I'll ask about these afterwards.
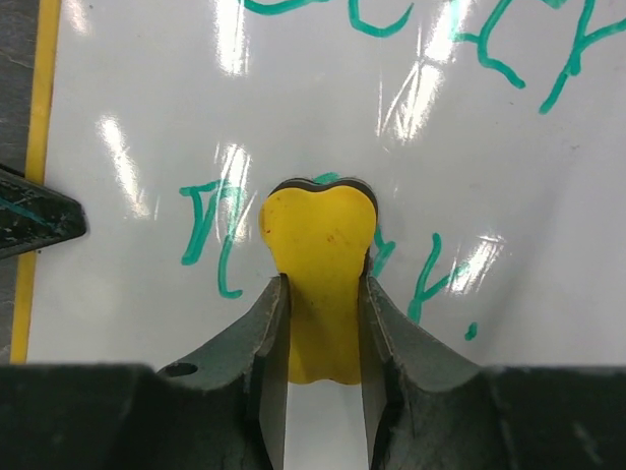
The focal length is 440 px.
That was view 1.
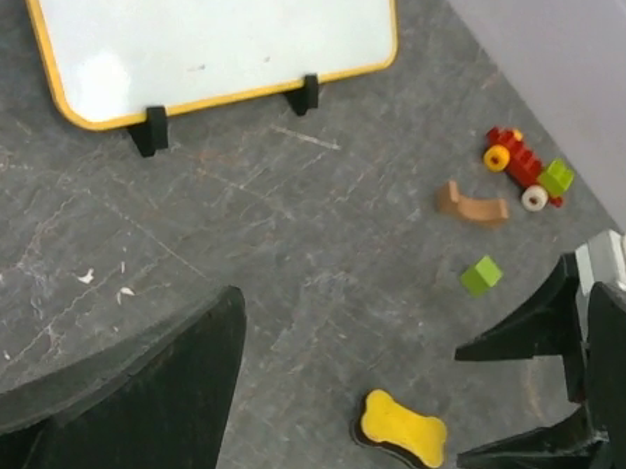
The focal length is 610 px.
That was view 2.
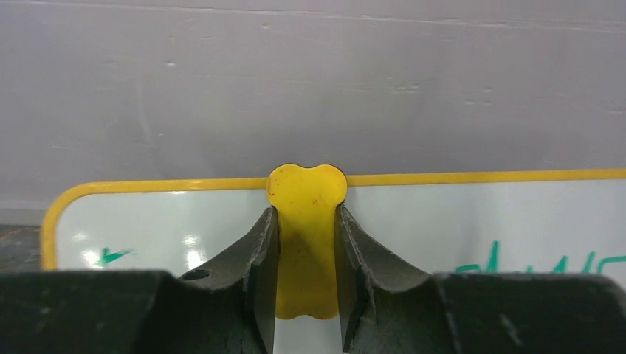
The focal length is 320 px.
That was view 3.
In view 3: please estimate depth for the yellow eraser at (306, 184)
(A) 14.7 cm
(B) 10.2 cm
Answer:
A
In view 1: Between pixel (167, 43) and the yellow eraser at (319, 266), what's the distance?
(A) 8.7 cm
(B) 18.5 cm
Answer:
A
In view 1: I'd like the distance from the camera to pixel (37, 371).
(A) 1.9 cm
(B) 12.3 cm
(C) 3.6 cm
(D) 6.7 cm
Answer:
C
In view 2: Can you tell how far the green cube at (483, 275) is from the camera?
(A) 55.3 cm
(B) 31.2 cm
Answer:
A
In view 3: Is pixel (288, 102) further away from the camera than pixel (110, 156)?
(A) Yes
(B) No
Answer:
B
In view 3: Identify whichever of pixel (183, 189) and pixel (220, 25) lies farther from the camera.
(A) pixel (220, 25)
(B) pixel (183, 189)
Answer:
A
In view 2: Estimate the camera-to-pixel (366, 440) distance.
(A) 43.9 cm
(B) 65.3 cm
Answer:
A
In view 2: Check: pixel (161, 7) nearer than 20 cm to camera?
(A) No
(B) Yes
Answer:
A
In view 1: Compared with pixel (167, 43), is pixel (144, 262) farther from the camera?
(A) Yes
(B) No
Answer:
A
